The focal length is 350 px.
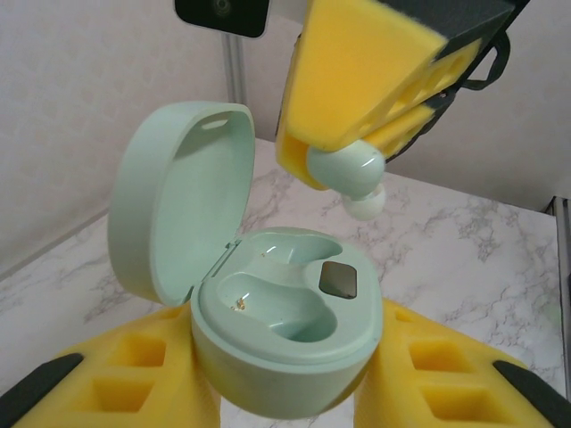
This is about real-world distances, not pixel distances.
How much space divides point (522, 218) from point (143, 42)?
0.75 metres

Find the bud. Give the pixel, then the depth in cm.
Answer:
[352, 174], 8.7 cm

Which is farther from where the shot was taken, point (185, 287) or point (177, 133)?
point (185, 287)

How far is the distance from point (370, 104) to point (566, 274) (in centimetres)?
59.5

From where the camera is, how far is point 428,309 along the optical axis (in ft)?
1.52

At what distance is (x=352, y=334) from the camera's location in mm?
67

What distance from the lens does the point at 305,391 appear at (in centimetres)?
6.4

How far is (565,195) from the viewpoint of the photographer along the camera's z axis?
0.66 metres

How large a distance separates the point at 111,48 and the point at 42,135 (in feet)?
0.60

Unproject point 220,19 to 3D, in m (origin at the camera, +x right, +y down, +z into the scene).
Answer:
(-0.028, -0.088, 0.157)

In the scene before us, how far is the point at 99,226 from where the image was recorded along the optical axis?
1.979 feet

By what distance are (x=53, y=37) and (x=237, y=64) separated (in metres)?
0.43

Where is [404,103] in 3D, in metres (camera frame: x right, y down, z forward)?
(0.033, -0.030, 0.094)

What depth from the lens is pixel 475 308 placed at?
46.2 centimetres

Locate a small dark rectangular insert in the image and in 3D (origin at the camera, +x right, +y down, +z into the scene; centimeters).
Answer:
(338, 279), at (1.4, 1.6, 8.5)

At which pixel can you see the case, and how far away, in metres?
[285,349], 0.061 metres

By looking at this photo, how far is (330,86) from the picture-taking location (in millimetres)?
82

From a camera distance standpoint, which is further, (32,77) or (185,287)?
(32,77)

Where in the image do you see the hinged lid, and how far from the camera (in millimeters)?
(179,205), 79 millimeters

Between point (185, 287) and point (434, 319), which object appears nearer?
point (185, 287)

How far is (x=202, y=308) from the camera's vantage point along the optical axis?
0.07 m
